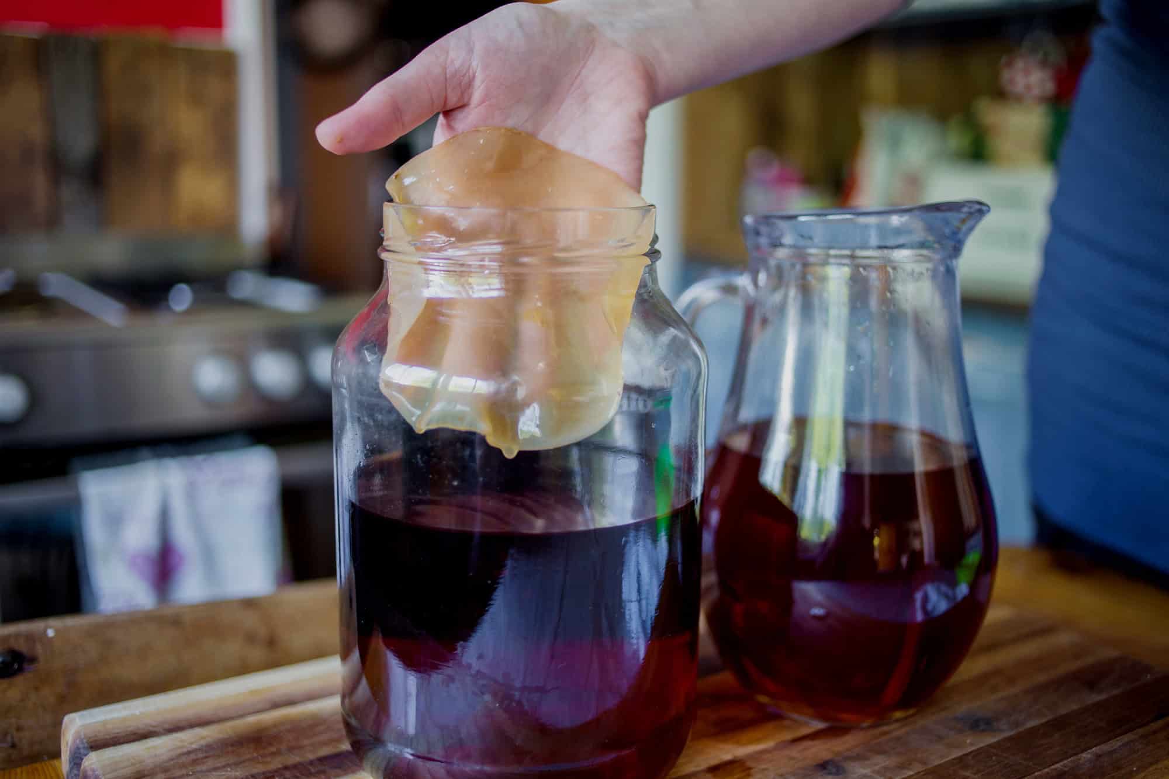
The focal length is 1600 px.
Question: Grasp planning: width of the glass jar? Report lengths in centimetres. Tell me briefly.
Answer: The breadth of the glass jar is about 15.9 cm.

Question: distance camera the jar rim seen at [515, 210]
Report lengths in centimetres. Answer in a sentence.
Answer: In this image, the depth of the jar rim seen at [515, 210] is roughly 67.7 cm.

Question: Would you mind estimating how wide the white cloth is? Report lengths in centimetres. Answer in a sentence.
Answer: The physical width of the white cloth comes out to 22.9 cm.

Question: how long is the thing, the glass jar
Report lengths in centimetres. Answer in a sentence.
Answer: A ruler laid along the glass jar would read about 24.5 cm.

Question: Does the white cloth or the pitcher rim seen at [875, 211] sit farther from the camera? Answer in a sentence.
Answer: Seen from the camera, of the white cloth and the pitcher rim seen at [875, 211] the further one is the white cloth.

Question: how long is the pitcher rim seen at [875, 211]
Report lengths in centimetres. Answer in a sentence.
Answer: Based on the photo, the length of the pitcher rim seen at [875, 211] is estimated at 11.7 cm.

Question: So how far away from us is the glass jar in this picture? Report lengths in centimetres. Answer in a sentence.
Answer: The camera is separated from the glass jar by 68.8 cm.

